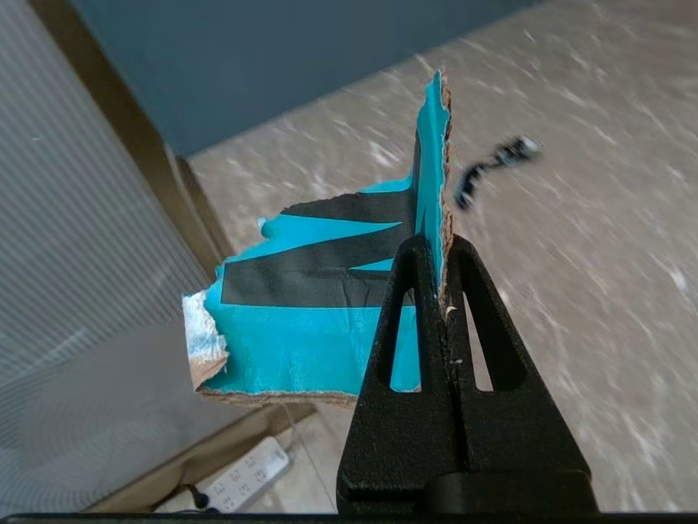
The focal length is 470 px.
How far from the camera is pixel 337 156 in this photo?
395mm

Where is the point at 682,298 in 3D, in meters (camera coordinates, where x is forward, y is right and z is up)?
(0.245, 0.187, -0.020)

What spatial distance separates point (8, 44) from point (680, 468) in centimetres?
66.6

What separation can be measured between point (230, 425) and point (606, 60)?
1.024 meters

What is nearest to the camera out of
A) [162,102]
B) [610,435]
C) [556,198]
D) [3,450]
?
[610,435]

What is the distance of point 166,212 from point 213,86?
33.0cm

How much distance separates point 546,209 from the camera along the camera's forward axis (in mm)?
311

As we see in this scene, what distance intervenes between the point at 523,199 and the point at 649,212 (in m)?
0.082

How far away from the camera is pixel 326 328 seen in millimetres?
138

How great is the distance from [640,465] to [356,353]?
15.7cm

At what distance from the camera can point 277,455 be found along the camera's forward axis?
110.0 cm

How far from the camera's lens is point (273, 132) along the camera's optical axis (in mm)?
441

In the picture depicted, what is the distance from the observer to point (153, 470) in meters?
1.050

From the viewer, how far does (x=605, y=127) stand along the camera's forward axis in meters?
0.357

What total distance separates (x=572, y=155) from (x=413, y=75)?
0.195 meters

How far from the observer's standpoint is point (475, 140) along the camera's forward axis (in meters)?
0.377

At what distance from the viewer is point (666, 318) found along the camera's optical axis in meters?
0.239

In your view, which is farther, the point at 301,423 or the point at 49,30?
the point at 301,423

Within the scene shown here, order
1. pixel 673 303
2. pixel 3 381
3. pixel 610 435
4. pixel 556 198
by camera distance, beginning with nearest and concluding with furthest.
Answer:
pixel 610 435, pixel 673 303, pixel 556 198, pixel 3 381

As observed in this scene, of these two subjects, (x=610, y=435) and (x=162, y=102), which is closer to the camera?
(x=610, y=435)

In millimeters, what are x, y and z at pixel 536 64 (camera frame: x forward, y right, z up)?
(438, 182, 192)

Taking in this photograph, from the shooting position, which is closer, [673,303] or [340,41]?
[673,303]

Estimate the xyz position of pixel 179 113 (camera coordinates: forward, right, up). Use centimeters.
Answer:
(41.0, -14.2, 12.6)
